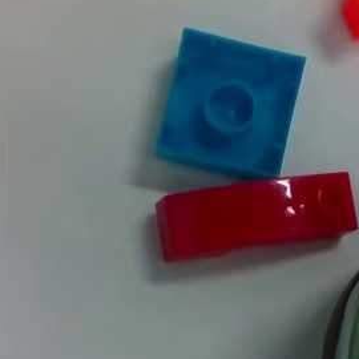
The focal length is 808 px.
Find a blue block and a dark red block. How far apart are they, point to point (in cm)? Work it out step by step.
Blue block: pixel (233, 103), depth ≈ 20.6 cm
Dark red block: pixel (254, 214), depth ≈ 20.2 cm
Offset in the image plane ≈ 2.9 cm
Depth offset = 20.6 - 20.2 = 0.4 cm
Total distance = √(offset in the image plane² + depth offset²) = √(2.9² + 0.4²) = 2.9 cm
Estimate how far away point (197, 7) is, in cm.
21.9
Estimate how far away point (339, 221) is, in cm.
20.4
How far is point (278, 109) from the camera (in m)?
0.206
